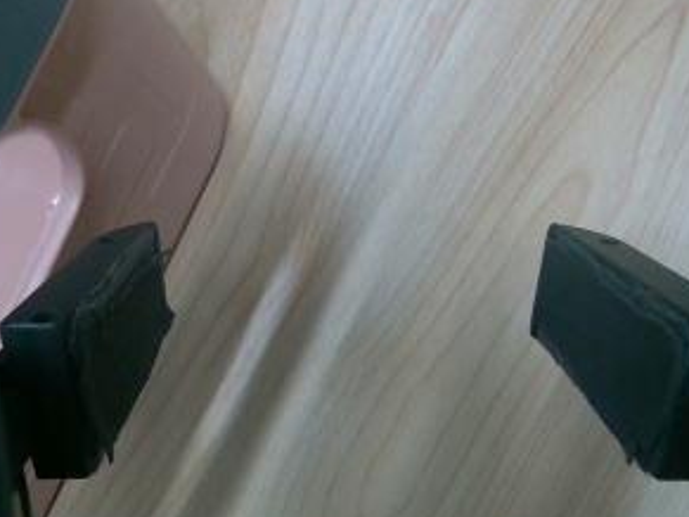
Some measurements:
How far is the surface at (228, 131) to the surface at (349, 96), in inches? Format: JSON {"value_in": 1.5}
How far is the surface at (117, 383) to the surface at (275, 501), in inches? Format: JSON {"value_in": 2.9}
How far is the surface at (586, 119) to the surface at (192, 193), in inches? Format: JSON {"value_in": 4.3}
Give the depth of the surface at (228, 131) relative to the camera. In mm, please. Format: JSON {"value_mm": 159}
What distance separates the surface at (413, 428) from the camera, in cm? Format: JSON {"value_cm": 13.1}
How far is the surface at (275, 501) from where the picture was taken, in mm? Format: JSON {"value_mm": 136}
